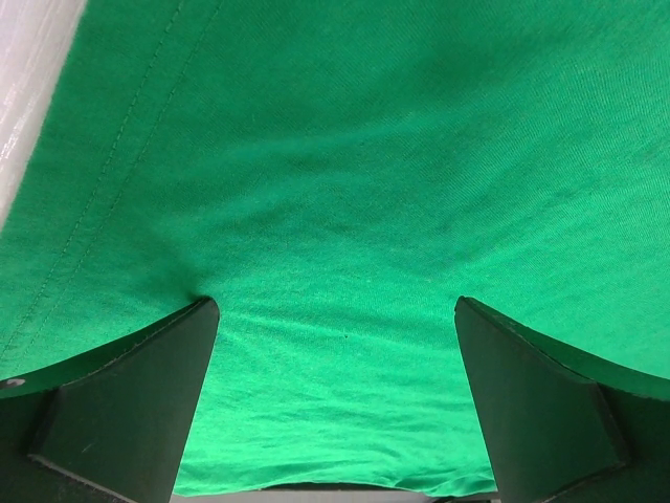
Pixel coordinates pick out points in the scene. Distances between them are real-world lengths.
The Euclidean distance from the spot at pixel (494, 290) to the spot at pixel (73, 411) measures 152 mm.
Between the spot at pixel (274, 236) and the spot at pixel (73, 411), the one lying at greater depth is the spot at pixel (274, 236).
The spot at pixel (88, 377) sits 76 mm from the camera.
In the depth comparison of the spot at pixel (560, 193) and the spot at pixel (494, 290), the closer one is the spot at pixel (560, 193).
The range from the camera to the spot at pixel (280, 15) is 84 mm.
